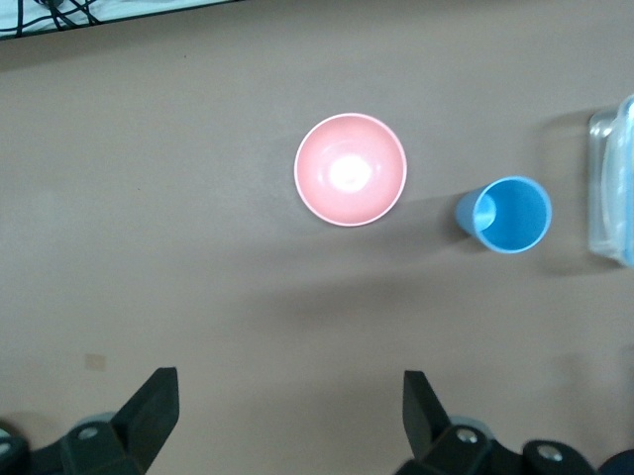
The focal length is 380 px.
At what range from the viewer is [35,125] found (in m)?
0.521

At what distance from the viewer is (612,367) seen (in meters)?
0.540

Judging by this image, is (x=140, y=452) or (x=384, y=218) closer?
(x=140, y=452)

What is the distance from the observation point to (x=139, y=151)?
52.2 cm

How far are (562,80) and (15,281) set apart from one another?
0.804 meters

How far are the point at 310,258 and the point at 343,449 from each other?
0.289 m

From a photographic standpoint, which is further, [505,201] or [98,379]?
[98,379]

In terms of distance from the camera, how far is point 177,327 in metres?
0.546

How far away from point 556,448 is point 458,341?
1.561ft

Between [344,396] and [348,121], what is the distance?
1.251 ft

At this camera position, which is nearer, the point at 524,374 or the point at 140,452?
the point at 140,452

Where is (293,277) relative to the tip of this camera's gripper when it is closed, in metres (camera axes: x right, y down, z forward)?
(-0.025, -0.006, 0.372)

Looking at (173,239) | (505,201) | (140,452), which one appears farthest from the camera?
(173,239)

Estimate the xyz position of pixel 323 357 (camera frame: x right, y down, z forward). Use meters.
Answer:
(0.006, 0.169, 0.547)

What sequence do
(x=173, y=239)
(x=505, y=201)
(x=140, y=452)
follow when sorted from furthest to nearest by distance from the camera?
1. (x=173, y=239)
2. (x=505, y=201)
3. (x=140, y=452)

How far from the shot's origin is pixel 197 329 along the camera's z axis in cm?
54.6

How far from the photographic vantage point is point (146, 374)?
21.85 inches

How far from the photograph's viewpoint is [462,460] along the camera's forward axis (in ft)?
0.308

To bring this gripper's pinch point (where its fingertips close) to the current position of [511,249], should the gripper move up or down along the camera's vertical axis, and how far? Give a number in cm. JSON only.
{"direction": "up", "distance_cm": 4.8}

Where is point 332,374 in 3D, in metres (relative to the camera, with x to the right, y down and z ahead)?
(0.018, 0.195, 0.549)

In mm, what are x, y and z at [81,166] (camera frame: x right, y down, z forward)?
(-329, -100, 526)

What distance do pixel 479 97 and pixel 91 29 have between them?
0.525 metres

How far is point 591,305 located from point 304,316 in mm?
403

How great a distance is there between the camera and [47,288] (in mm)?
544

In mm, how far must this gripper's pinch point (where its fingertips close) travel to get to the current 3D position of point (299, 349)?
395

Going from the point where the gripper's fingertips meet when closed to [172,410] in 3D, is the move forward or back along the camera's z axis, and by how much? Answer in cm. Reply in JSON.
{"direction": "back", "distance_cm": 1.9}

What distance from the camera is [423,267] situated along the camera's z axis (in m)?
0.531
